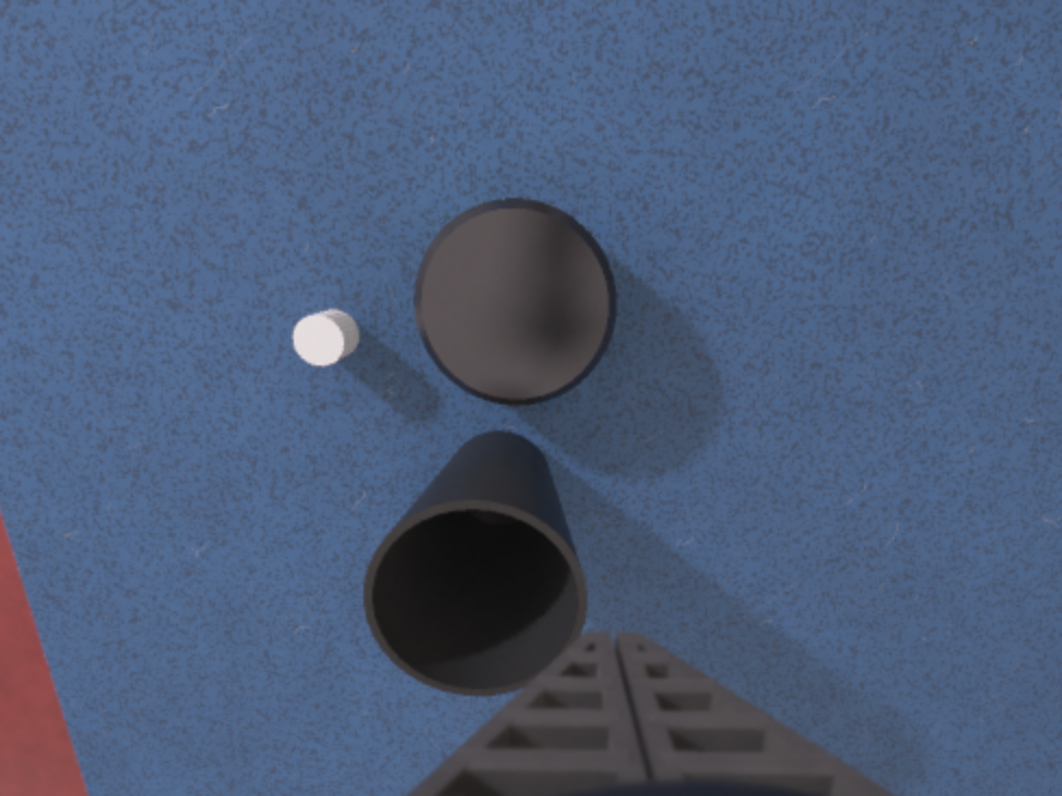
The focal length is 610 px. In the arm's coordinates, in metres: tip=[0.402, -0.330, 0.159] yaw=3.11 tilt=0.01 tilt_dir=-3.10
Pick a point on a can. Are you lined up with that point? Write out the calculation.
Can: pixel (514, 301)
Going straight down, the gripper lands at: (566, 380)
Gap right in the image: about -0.023 m
Gap up in the image: about 0.040 m
Image right, in the arm's axes = (cos(yaw), sin(yaw)) = (cos(3.11), sin(3.11)) = (-1.000, 0.032)
Image up, in the arm's axes = (-sin(yaw), cos(yaw)) = (-0.032, -1.000)
Move = gap right * image right + gap up * image up = -0.023 * (-1.000, 0.032) + 0.040 * (-0.032, -1.000) = (0.022, -0.041) m
Goal = tip + move = (0.402, -0.330) + (0.022, -0.041) = (0.424, -0.371) m
Length of the move = sqrt(0.022^2 + (-0.041)^2) = 0.047 m
Lined up (within 0.02 m)? 0.047 >= 0.02, so no
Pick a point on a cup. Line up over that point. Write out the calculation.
Cup: pixel (479, 573)
Going straight down, the gripper lands at: (566, 380)
Gap right in the image: about -0.040 m
Gap up in the image: about -0.078 m
Image right, in the arm's axes = (cos(yaw), sin(yaw)) = (cos(3.11), sin(3.11)) = (-1.000, 0.032)
Image up, in the arm's axes = (-sin(yaw), cos(yaw)) = (-0.032, -1.000)
Move = gap right * image right + gap up * image up = -0.040 * (-1.000, 0.032) + (-0.078) * (-0.032, -1.000) = (0.042, 0.077) m
Goal = tip + move = (0.402, -0.330) + (0.042, 0.077) = (0.444, -0.253) m
Length of the move = sqrt(0.042^2 + 0.077^2) = 0.088 m
Already lined up (within 0.02 m)? 0.088 >= 0.02, so no
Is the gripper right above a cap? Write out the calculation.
Cap: pixel (325, 338)
Going straight down, the gripper lands at: (566, 380)
Gap right in the image: about -0.107 m
Gap up in the image: about 0.023 m
Image right, in the arm's axes = (cos(yaw), sin(yaw)) = (cos(3.11), sin(3.11)) = (-1.000, 0.032)
Image up, in the arm's axes = (-sin(yaw), cos(yaw)) = (-0.032, -1.000)
Move = gap right * image right + gap up * image up = -0.107 * (-1.000, 0.032) + 0.023 * (-0.032, -1.000) = (0.106, -0.026) m
Goal = tip + move = (0.402, -0.330) + (0.106, -0.026) = (0.508, -0.356) m
Length of the move = sqrt(0.106^2 + (-0.026)^2) = 0.109 m
Lined up (within 0.02 m)? 0.109 >= 0.02, so no
